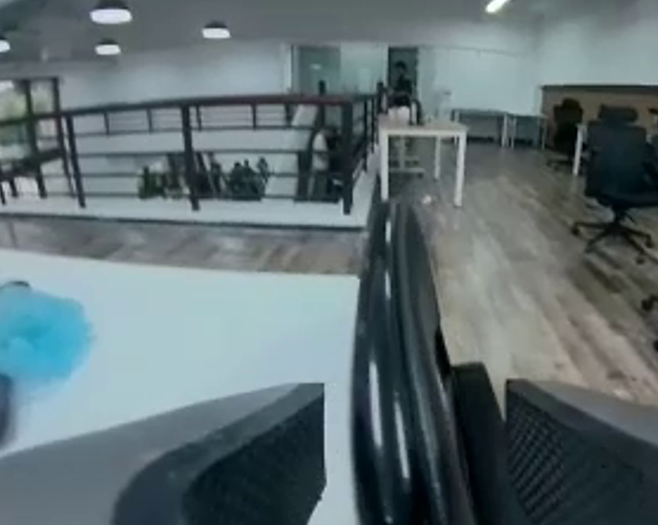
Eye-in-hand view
Can you tell how far the point at <640, 263> is from the camera?
About 1.94m
what's the real distance the point at <642, 344> to the point at <448, 176>
About 3.40m
I'd like the distance from the camera to the point at <308, 251>.
About 2.53m
How far from the point at <216, 266> is the point at <185, 287>?
About 1.87m
Report the depth value at the point at <216, 266>.
About 2.43m
Which has more distance from the camera: the point at <642, 344> or the point at <185, 287>?
The point at <642, 344>
What's the z-distance of the point at <448, 176> from the camera?
About 4.32m
Straight-line distance, the point at <640, 263> to the point at <308, 251>?
About 2.38m
